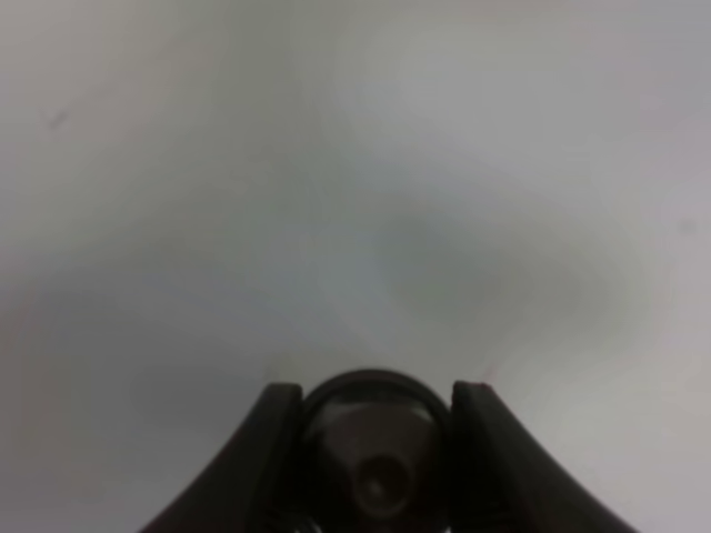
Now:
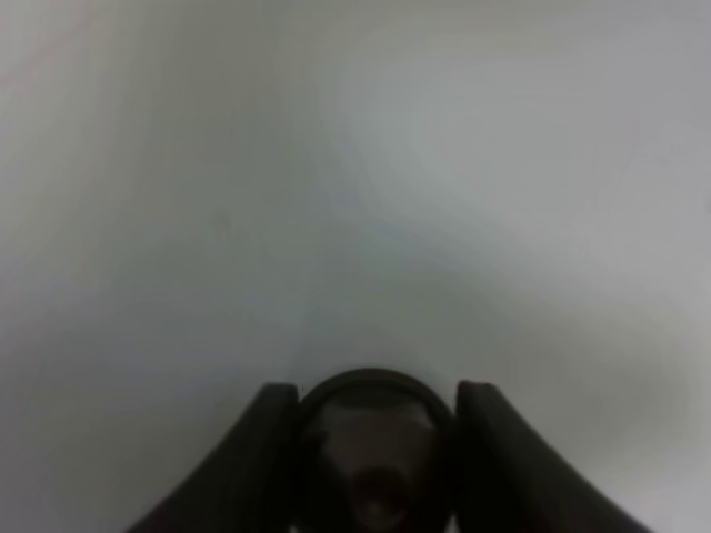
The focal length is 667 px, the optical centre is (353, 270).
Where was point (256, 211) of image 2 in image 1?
[305, 213]
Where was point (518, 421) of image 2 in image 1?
on the gripper
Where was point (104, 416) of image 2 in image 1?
[174, 370]
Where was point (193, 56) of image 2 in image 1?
[263, 82]
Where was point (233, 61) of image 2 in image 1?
[296, 89]
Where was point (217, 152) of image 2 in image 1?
[277, 163]
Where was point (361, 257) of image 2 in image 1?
[388, 257]
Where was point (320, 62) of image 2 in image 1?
[366, 95]
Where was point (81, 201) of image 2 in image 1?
[166, 195]
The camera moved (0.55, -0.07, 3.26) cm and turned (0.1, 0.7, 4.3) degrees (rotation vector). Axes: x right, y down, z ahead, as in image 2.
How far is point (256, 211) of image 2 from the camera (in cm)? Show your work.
Same point in image 1: (305, 213)
Lens distortion: small
Corrected for the turn = (305, 213) rotated by (-0.1, -0.7, -4.3) degrees = (293, 218)
Disparity in x = 293 - 256 = 37 px
Pixels from centre = 293 - 353 = -60 px
Depth = (focal length * move right - pixels from centre * move ahead) / disparity = (667 * 0.55 - (-60) * 3.26) / 37 = (366.85 - (-195.6)) / 37 = 562.45 / 37 = 15.2 cm
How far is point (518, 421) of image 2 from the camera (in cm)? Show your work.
Same point in image 1: it moves with the camera, so can't triangulate
Estimated depth ≈ 11.4 cm
